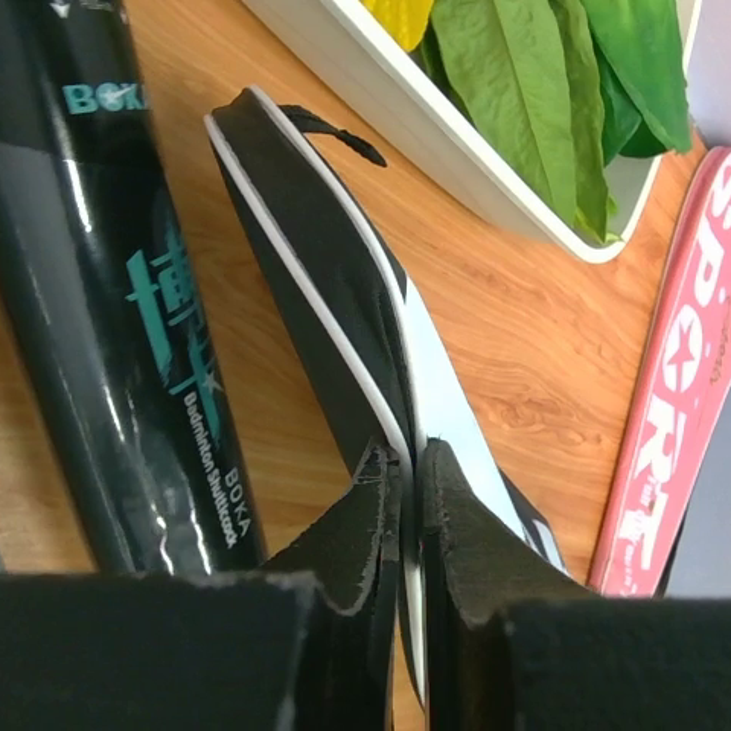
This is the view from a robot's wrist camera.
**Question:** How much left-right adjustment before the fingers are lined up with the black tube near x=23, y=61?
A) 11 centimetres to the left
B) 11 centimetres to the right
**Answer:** A) 11 centimetres to the left

